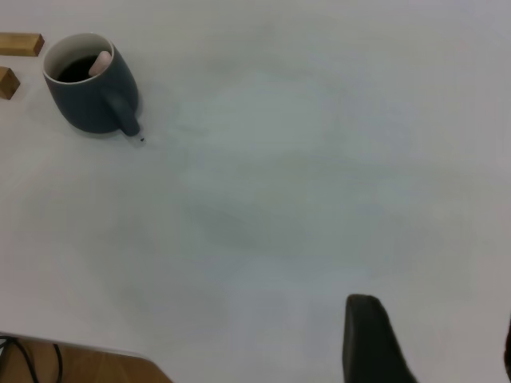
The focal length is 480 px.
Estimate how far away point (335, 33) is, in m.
0.673
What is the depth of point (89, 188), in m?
0.566
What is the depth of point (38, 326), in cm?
48.9
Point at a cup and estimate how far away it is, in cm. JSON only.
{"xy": [92, 96], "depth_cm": 54.8}
